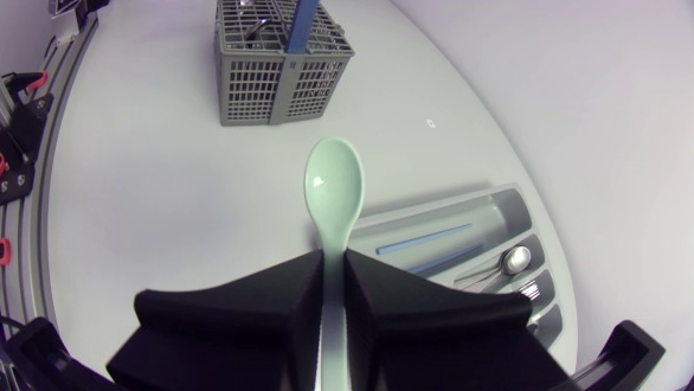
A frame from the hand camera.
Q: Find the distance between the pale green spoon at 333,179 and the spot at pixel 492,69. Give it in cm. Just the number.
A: 68.1
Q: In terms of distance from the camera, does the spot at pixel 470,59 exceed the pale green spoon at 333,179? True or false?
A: true
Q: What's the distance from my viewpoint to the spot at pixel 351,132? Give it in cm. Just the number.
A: 38.3
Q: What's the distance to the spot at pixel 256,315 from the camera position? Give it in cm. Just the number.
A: 4.0
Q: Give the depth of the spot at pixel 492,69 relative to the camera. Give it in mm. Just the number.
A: 570
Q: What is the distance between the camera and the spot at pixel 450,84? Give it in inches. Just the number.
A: 23.0
